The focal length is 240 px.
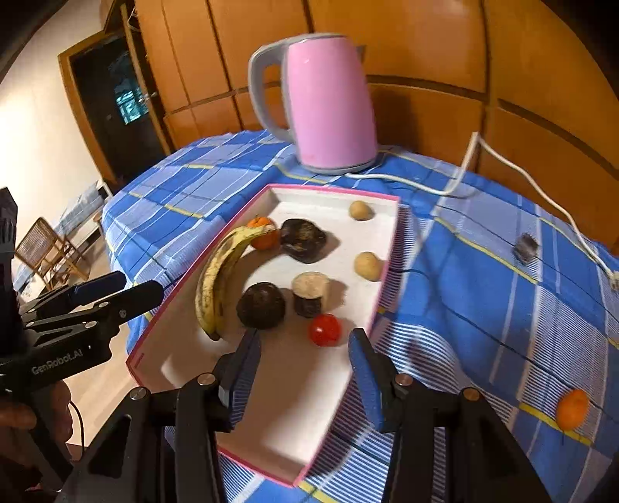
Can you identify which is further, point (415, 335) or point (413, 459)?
point (415, 335)

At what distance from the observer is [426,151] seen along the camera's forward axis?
0.406m

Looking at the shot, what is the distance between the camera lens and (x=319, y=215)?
0.306 metres

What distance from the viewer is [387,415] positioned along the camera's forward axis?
0.211 feet

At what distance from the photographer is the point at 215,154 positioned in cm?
60.5

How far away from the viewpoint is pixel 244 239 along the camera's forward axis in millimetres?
233

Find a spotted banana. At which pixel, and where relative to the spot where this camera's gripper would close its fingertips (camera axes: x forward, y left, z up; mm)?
[221,278], offset (100, 85, 28)

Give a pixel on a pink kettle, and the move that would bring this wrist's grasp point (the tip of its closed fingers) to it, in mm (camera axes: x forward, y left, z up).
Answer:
(329, 104), offset (159, -35, 282)

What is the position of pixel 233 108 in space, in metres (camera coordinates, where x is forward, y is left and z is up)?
(0.689, 0.258, 0.587)

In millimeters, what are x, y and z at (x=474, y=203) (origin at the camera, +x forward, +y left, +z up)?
(287, -260, 102)

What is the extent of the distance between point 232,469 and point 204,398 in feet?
0.442

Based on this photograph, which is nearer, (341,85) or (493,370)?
(493,370)

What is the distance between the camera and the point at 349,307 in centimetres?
21.0

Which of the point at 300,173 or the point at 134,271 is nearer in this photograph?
the point at 134,271

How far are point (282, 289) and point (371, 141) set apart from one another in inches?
11.45

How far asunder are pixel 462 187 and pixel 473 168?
10.9cm

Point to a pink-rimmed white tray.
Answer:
[387, 251]

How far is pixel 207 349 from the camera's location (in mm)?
202

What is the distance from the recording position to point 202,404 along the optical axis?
6.2 cm

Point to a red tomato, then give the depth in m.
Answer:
[325, 329], 0.176 m

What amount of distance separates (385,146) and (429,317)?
395 mm
